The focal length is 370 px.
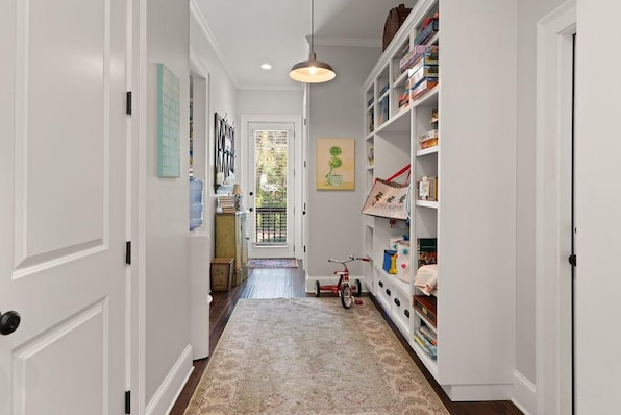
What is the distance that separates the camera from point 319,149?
13.9 feet

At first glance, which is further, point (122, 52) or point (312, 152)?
point (312, 152)

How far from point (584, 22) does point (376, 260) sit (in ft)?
9.32

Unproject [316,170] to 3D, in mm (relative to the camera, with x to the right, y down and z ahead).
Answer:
(69, -430, 4259)

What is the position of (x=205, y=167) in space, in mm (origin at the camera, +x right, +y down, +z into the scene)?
(-1154, -444, 4077)

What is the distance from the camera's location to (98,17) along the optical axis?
1.27 metres

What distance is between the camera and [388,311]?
3.25m

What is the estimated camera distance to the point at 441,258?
2.00m

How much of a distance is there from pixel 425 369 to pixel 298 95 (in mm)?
5123

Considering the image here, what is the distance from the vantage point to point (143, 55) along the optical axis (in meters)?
1.59

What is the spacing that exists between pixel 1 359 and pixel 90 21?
3.35ft

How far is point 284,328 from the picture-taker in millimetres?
3072

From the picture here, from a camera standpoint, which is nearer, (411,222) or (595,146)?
(595,146)

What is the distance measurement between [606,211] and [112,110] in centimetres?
160

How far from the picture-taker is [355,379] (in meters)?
2.23

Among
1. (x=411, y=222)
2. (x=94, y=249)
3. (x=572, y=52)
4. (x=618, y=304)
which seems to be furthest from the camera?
(x=411, y=222)

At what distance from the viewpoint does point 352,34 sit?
4.11 m

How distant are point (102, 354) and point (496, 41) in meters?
2.37

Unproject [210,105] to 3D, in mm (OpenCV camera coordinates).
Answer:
(-1145, -1172, 4254)

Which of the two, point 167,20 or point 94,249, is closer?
point 94,249

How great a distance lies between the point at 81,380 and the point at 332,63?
12.8ft

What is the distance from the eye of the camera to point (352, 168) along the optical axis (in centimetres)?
426

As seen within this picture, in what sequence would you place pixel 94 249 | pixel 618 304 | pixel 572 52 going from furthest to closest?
pixel 572 52 → pixel 94 249 → pixel 618 304
